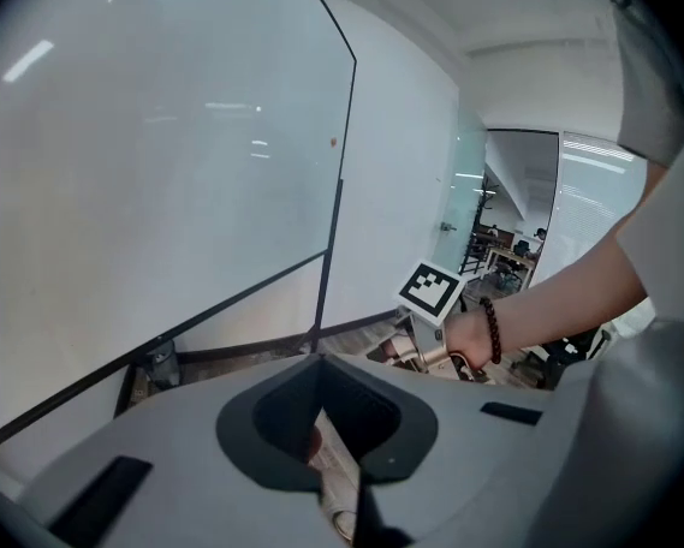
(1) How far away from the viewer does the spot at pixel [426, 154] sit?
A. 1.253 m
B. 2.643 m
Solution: A
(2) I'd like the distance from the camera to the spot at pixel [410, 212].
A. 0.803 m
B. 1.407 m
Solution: B
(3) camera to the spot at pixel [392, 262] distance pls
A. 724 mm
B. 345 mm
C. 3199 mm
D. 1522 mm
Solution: D
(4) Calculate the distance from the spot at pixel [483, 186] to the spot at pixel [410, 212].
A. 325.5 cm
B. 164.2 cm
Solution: B
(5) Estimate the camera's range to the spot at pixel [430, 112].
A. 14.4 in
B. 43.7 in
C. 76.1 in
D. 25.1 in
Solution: B
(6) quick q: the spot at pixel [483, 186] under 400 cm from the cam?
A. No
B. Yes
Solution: B
